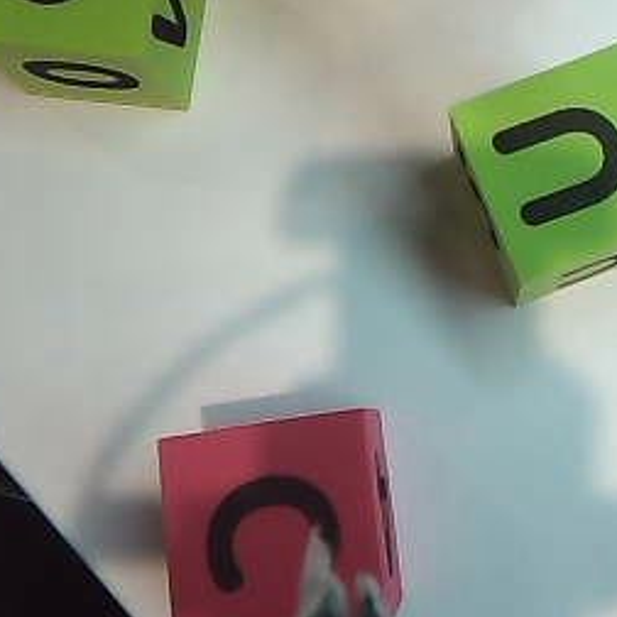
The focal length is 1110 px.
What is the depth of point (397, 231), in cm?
33.1
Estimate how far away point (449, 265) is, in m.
0.329
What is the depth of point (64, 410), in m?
0.322
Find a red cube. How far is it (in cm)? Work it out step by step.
Position in the image: (248, 486)
Opposite edges: (167, 546), (390, 516)
Span in the image = √((390 - 167)² + (546 - 516)²) = 225 px
Actual span ≈ 5.3 cm
Depth = focal length × actual span / span in the image = 1110 × 5.3 / 225 = 26.1 cm
